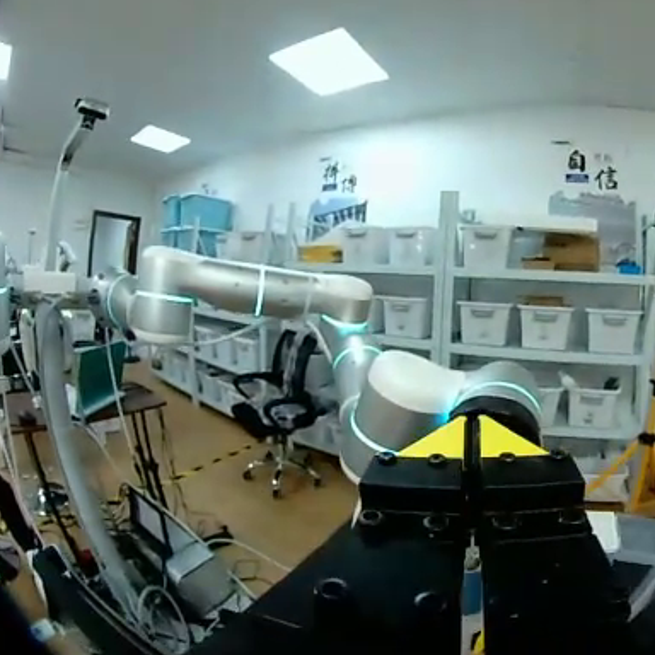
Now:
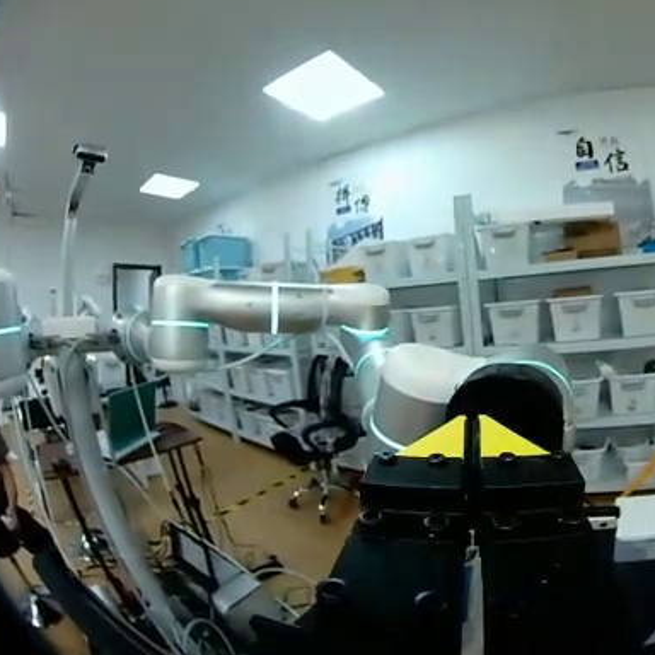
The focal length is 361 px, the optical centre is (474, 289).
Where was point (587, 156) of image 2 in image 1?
[579, 169]
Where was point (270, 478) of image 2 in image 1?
[226, 446]
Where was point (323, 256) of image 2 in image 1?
[303, 231]
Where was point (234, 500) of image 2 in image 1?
[189, 466]
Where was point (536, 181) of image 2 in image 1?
[524, 186]
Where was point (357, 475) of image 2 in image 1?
[313, 454]
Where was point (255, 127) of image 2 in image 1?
[254, 92]
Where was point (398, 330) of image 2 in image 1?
[371, 319]
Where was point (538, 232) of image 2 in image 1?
[519, 238]
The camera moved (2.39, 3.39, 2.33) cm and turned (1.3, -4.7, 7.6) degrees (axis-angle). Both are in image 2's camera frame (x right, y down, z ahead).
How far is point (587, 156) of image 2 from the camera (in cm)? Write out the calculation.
In image 1: (579, 169)
Lens distortion: too large to triangulate
Estimated depth ≈ 223.8 cm
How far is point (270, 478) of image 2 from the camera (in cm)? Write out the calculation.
In image 1: (226, 446)
Lens distortion: too large to triangulate
Estimated depth ≈ 208.8 cm
